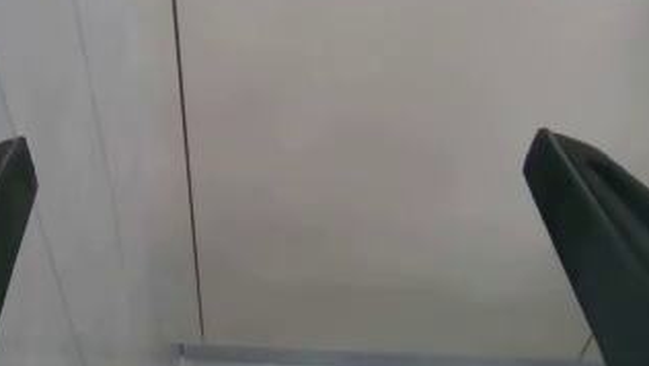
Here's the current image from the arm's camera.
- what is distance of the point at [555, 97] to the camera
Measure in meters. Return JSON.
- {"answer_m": 0.607}
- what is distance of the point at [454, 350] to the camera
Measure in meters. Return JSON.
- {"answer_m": 0.845}
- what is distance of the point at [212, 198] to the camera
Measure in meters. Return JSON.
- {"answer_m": 0.655}
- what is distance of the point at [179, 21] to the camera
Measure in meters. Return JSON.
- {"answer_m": 0.530}
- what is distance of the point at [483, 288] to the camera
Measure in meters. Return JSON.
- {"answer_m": 0.776}
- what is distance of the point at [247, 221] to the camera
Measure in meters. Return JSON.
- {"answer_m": 0.678}
